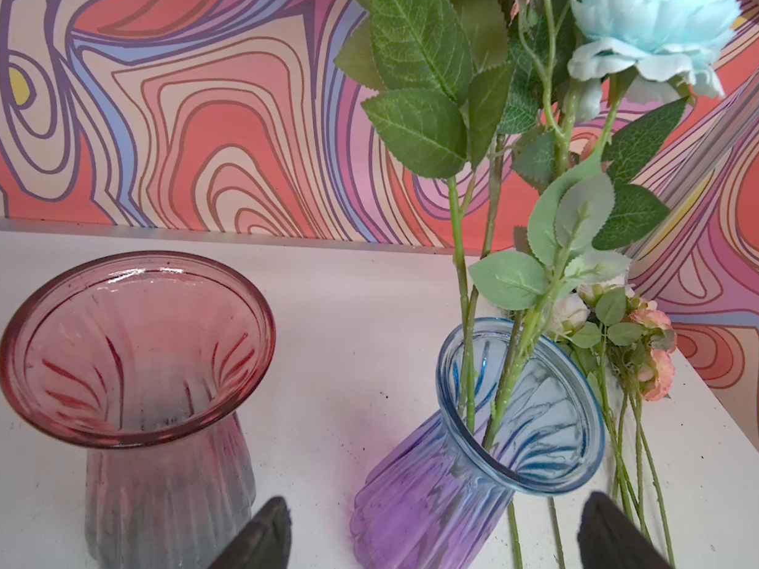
To avoid crossing, the arm entering from the image's right edge should take which object, the vase near (x=136, y=350) or the green stem near (x=516, y=550)?
=> the green stem
If the picture were gradually cropped from its left side, which of the green stem near (x=516, y=550) or the vase near (x=136, y=350) would survive longer?
=> the green stem
